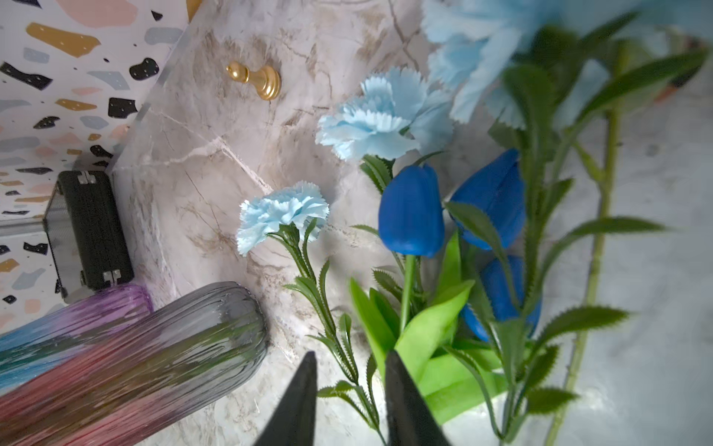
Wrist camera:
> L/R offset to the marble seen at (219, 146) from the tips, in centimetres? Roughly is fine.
15cm to the left.
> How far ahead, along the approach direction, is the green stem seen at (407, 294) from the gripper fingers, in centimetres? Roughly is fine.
4cm.
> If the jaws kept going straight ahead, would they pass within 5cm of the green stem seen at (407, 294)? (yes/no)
Yes.
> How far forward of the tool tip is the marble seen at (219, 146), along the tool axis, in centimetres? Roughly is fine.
21cm.
